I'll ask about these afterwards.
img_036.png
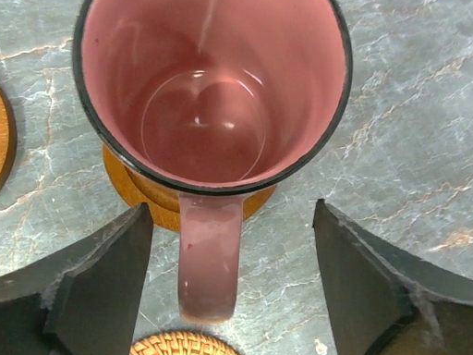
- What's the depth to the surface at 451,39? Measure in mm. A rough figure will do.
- 276 millimeters.
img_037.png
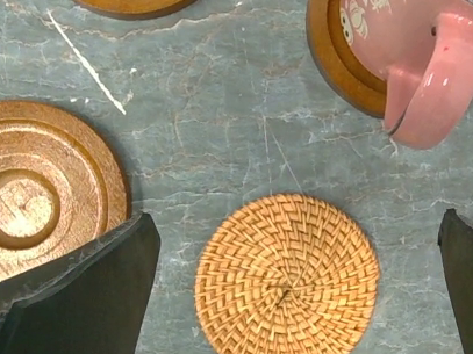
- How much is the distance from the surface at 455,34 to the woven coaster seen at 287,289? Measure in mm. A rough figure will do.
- 159 millimeters.
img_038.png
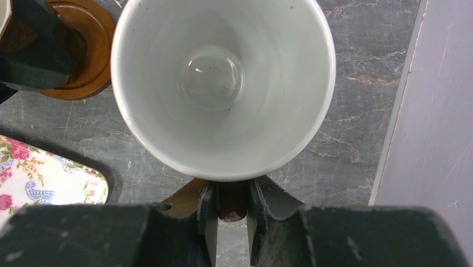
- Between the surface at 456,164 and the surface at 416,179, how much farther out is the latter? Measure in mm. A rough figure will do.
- 39 millimeters.
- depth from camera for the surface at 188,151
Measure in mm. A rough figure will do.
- 97 millimeters.
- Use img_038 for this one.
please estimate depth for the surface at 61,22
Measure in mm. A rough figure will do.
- 194 millimeters.
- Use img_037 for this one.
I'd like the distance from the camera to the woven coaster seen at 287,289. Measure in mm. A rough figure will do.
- 267 millimeters.
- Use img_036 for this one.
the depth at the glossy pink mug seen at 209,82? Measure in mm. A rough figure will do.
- 232 millimeters.
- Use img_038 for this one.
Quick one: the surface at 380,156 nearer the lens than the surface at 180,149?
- No.
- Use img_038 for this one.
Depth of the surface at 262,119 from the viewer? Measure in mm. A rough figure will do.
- 123 millimeters.
